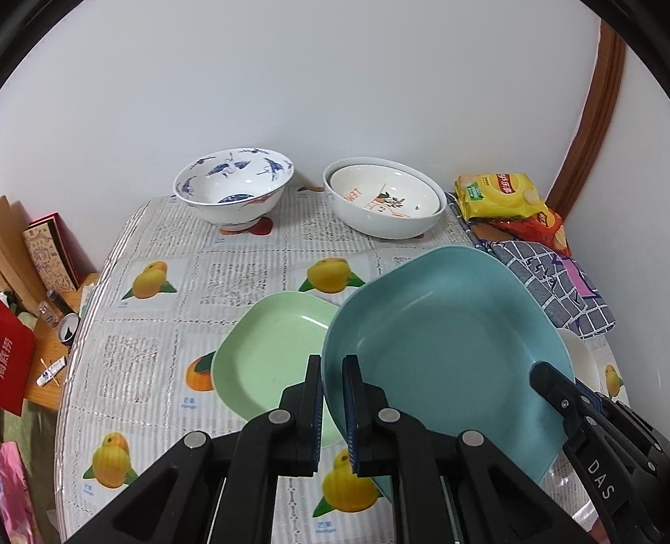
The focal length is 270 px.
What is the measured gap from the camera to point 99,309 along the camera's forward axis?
0.869 ft

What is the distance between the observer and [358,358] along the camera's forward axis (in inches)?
5.15

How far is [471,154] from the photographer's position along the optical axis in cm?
48.4

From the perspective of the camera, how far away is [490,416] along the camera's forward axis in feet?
0.39

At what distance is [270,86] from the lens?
362 millimetres

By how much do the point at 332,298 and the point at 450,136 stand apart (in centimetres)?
40.4

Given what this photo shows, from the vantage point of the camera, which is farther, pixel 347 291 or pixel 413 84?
pixel 413 84

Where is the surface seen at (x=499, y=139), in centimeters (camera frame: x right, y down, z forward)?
(35.1, -29.2, 45.8)

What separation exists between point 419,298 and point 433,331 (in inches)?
0.80

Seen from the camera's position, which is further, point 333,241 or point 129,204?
point 129,204

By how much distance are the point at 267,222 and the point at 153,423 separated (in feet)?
1.06

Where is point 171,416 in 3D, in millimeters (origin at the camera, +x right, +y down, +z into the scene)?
(-160, 138, 202)

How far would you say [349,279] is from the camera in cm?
34.1

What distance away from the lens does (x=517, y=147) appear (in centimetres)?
46.8

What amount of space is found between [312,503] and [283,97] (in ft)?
1.76

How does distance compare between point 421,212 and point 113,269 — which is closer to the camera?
point 113,269

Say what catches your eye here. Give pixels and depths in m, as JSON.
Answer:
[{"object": "blue-and-white patterned bowl", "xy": [234, 186], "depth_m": 0.433}, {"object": "blue plate", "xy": [451, 341], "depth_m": 0.141}, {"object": "green plate", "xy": [269, 363], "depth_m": 0.243}]

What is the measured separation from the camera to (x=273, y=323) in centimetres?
27.1
